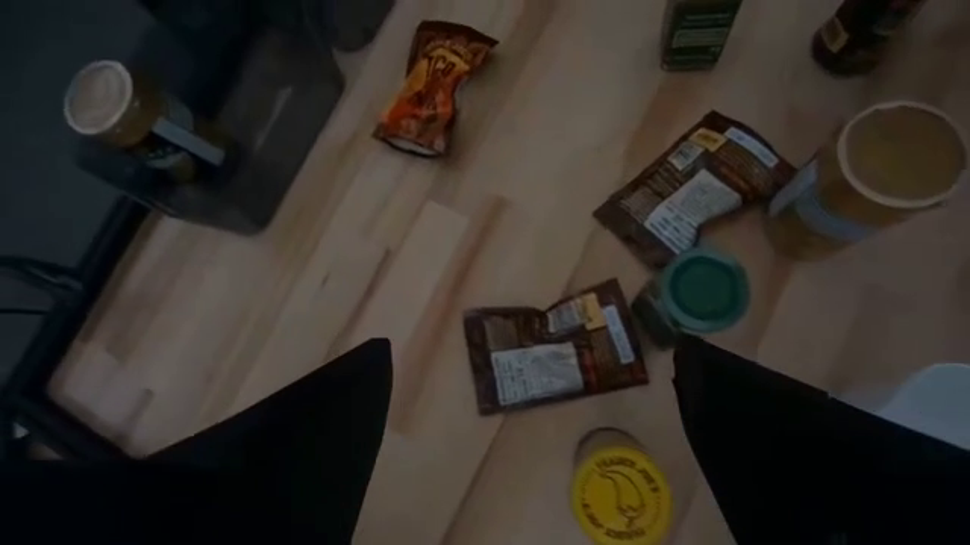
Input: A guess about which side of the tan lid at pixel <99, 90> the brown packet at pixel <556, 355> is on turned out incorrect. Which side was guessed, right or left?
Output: Left.
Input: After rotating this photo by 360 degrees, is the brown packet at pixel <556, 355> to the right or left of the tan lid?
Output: Right.
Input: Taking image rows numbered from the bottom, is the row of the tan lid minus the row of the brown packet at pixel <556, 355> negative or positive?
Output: Positive.
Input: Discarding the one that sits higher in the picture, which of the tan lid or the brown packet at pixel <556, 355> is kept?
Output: The brown packet.
